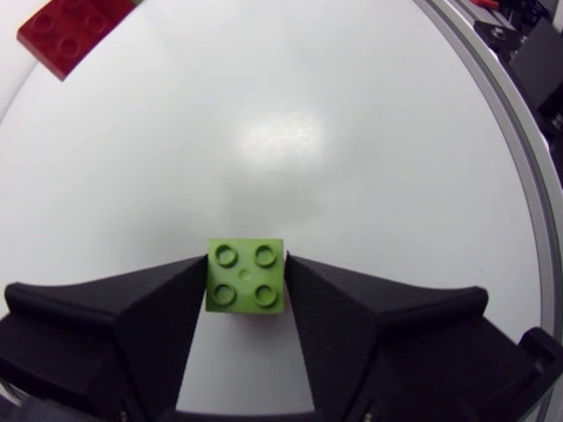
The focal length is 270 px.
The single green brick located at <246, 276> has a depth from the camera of 0.101 m.
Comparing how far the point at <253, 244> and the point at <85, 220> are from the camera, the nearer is the point at <253, 244>.
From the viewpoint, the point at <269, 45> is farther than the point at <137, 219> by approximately 0.044 m.
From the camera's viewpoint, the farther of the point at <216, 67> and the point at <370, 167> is the point at <216, 67>.
